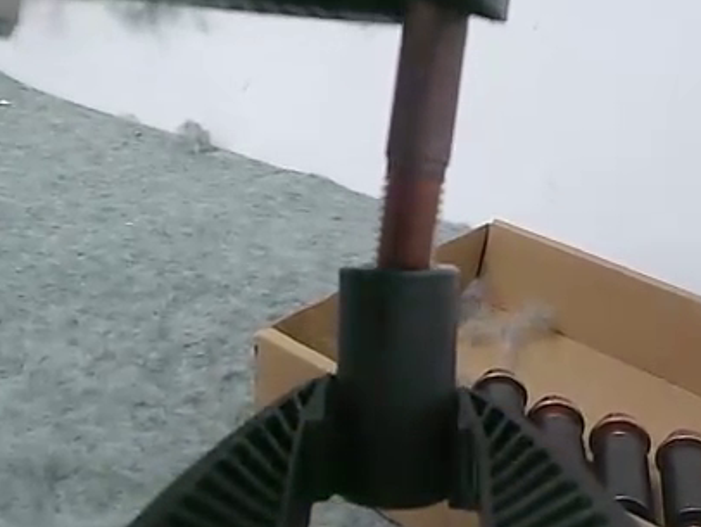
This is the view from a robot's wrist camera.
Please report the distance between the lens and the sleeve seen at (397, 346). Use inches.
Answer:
Roughly 4.7 inches.
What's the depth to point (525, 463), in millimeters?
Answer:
103 millimeters or so.
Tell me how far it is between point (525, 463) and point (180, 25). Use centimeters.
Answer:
I'd say 55.6 centimeters.
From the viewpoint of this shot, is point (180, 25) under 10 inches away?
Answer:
No
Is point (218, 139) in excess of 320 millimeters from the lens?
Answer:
Yes
